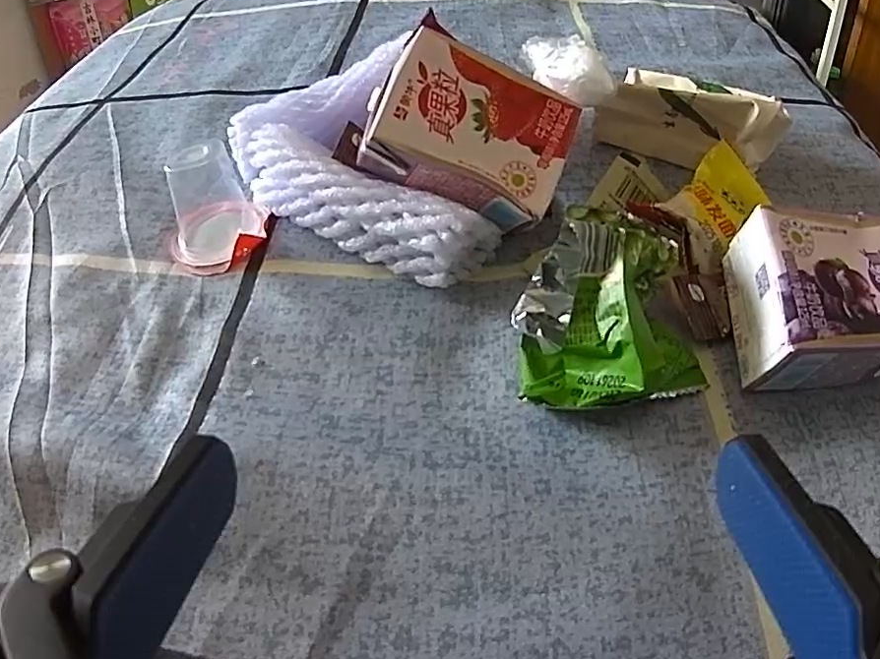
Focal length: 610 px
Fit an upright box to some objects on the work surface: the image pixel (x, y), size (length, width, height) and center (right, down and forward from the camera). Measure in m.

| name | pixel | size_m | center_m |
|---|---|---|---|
| green snack wrapper | [589, 340] | [0.058, 0.050, 0.041] | [0.051, -0.003, 0.178] |

